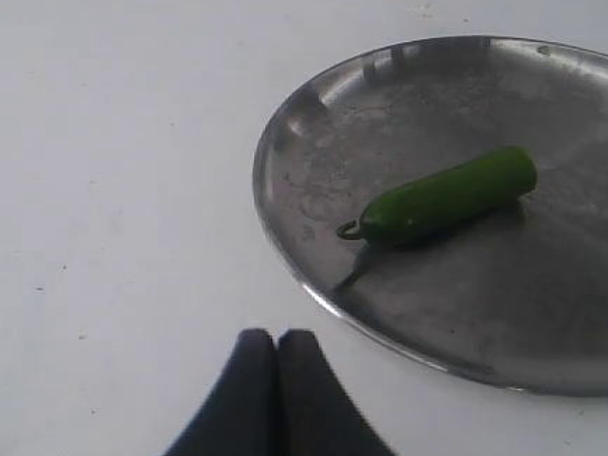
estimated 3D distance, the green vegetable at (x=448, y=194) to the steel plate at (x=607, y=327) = 3.2 inches
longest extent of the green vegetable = 3.7 inches
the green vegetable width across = 1.0 inches
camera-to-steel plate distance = 10.8 inches
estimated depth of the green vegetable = 12.1 inches
